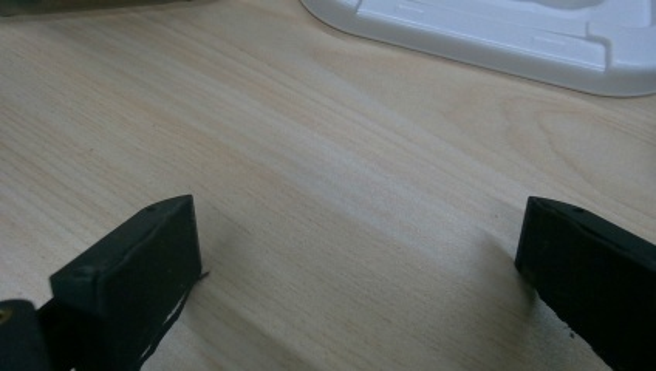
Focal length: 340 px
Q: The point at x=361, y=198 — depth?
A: Around 10.7 cm.
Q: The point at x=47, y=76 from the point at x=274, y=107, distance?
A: ~9.2 cm
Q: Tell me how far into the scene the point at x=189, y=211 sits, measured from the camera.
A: Around 7.7 cm.
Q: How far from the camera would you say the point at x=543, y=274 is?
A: Roughly 7.7 cm from the viewpoint.
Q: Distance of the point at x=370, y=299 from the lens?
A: That's 9.3 cm.
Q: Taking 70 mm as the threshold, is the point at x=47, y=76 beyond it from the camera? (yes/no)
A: yes
